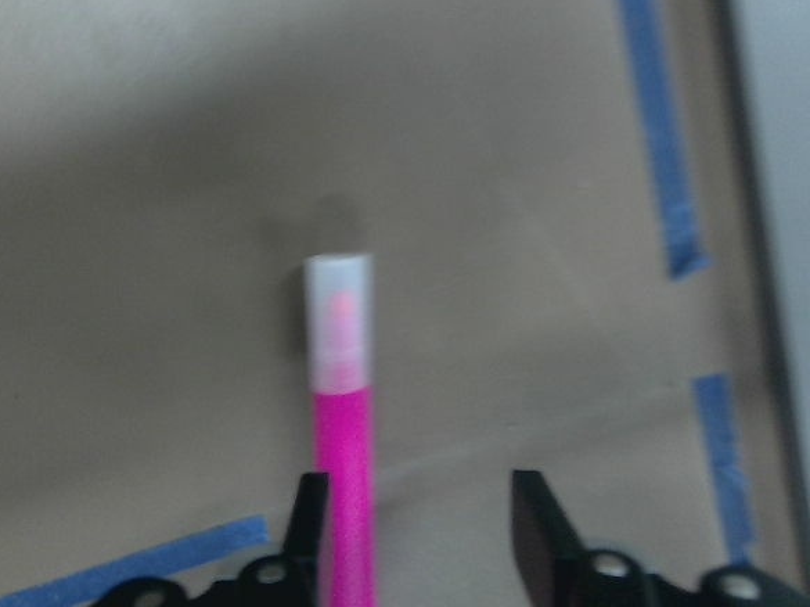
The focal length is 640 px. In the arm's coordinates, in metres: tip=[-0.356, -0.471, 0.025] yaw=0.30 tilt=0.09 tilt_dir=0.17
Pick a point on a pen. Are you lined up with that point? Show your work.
Pen: at (344, 427)
Going straight down, the gripper lands at: (403, 455)
Error right in the picture ≈ -0.018 m
Error up in the picture ≈ 0.014 m
Picture right, in the arm's axes = (cos(yaw), sin(yaw)) = (cos(0.30), sin(0.30)) = (0.955, 0.296)
Picture up, in the arm's axes = (-sin(yaw), cos(yaw)) = (-0.296, 0.955)
Move = error right · picture right + error up · picture up = -0.018 · (0.955, 0.296) + 0.014 · (-0.296, 0.955) = (-0.021, 0.008) m
Goal = tip + move = (-0.356, -0.471) + (-0.021, 0.008) = (-0.377, -0.463) m
Distance to move = √((-0.021)² + 0.008²) = 0.022 m
Lined up (within 0.02 m)? 0.022 ≥ 0.02, so no
